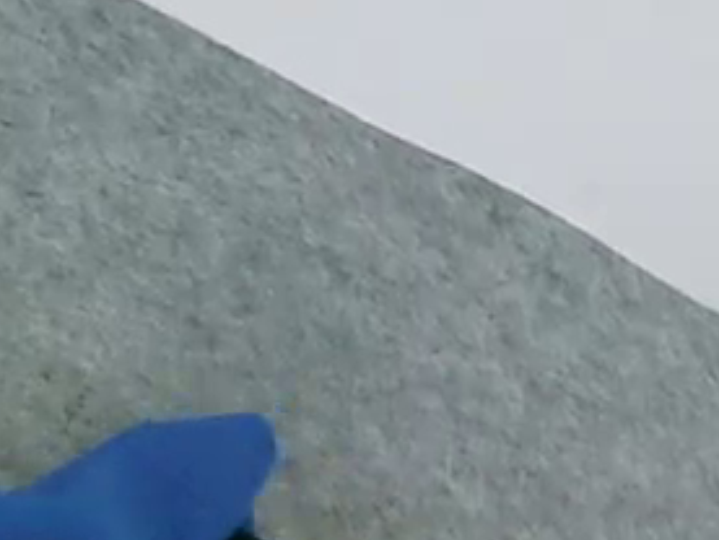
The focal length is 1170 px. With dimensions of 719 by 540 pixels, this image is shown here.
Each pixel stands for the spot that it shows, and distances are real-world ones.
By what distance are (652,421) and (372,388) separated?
0.441 ft

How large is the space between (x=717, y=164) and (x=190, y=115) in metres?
0.20

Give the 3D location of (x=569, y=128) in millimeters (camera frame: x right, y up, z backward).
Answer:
(76, 51, -437)

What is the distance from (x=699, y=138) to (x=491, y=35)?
9.1cm

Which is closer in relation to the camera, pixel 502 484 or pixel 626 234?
pixel 502 484

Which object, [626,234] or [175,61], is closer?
[175,61]

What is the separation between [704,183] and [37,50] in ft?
0.82

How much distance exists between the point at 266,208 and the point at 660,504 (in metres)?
0.19

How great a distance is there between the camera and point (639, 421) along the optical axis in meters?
0.46

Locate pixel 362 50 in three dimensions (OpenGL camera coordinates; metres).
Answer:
(0.001, 0.076, -0.410)

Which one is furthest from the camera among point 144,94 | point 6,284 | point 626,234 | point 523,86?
point 626,234

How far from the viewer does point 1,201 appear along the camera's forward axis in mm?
329

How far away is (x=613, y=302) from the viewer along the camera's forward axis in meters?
0.48

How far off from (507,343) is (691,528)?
101 millimetres

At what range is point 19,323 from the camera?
317mm

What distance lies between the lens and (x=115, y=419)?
32.3cm

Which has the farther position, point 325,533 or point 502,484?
point 502,484

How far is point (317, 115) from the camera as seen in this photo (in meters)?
0.42

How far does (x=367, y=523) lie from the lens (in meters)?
0.36

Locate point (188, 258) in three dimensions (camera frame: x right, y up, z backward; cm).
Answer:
(-5.3, 0.4, -36.1)

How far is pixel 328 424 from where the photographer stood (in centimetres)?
36.7

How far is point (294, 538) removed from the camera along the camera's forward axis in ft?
1.12

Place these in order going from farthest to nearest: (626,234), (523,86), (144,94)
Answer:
(626,234), (523,86), (144,94)
